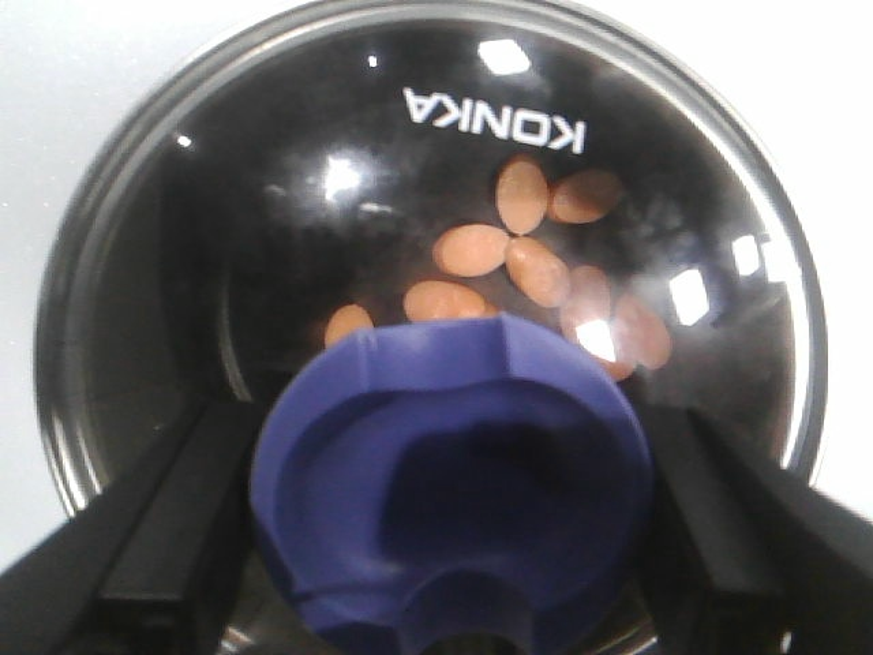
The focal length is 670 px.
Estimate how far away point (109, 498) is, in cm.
8.2
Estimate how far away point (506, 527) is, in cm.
9.5
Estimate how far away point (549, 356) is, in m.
0.090
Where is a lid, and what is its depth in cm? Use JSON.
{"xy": [362, 164], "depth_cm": 21.5}
